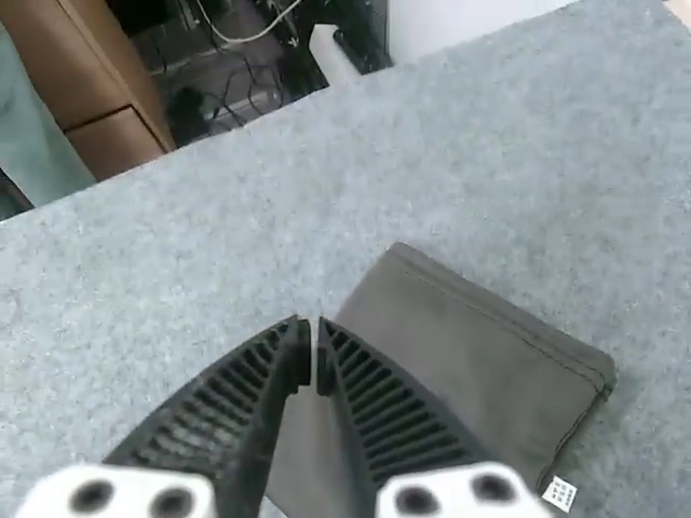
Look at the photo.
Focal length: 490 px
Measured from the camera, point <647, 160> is 34cm away.
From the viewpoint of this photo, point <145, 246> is 37cm away.
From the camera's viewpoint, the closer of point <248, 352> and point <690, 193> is point <248, 352>.
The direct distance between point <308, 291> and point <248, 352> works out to 23cm.
